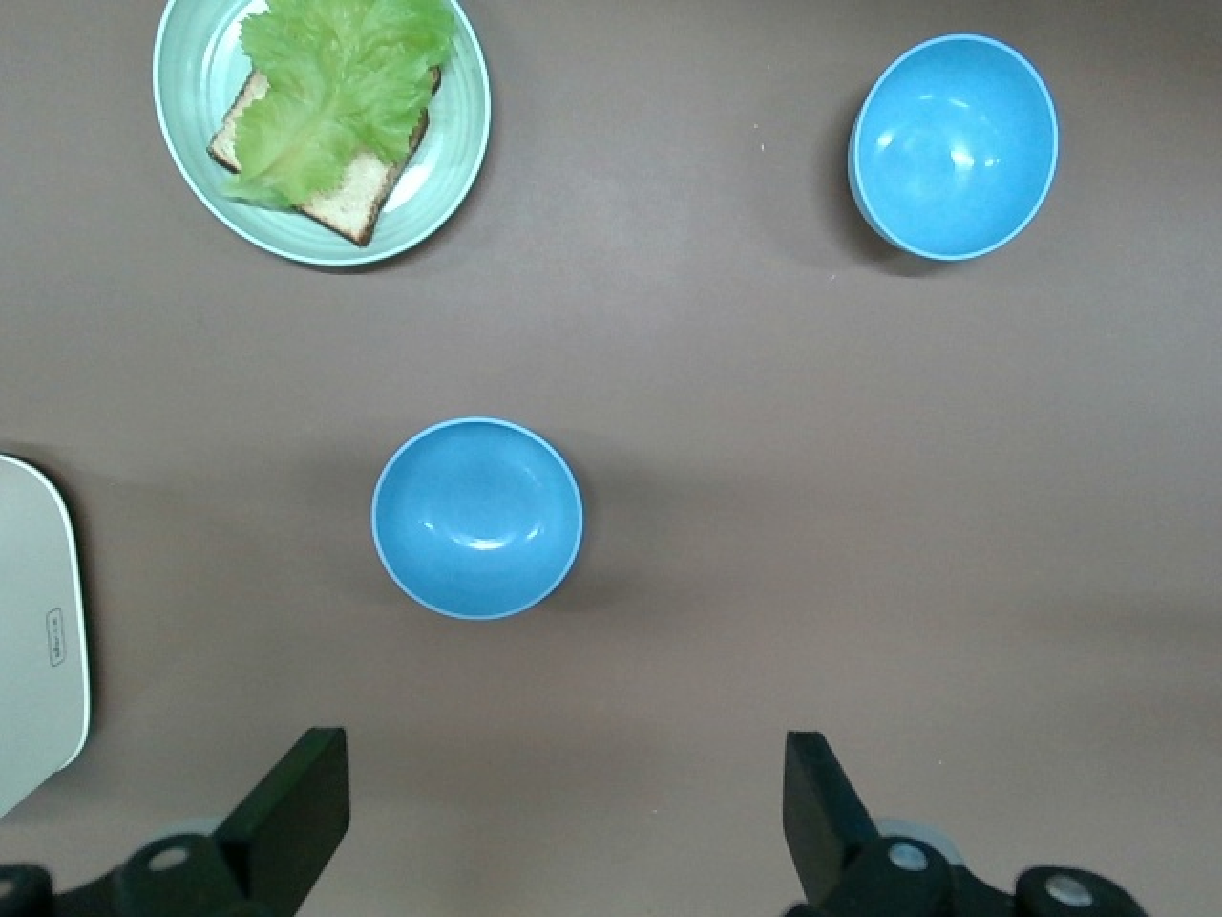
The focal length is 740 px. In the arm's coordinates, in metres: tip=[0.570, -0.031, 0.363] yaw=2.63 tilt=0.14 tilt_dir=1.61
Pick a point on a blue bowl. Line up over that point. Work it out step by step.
Blue bowl: pixel (478, 501)
Going straight down, the gripper lands at: (562, 461)
Gap right in the image ≈ -0.060 m
Gap up in the image ≈ -0.036 m
Image right, in the arm's axes = (cos(yaw), sin(yaw)) = (cos(2.63), sin(2.63)) = (-0.872, 0.490)
Image up, in the arm's axes = (-sin(yaw), cos(yaw)) = (-0.490, -0.872)
Move = gap right × image right + gap up × image up = -0.060 × (-0.872, 0.490) + (-0.036) × (-0.490, -0.872) = (0.070, 0.002) m
Goal = tip + move = (0.570, -0.031) + (0.070, 0.002) = (0.640, -0.029) m
Distance to move = √(0.070² + 0.002²) = 0.070 m
Lined up already (within 0.02 m)? 0.070 ≥ 0.02, so no
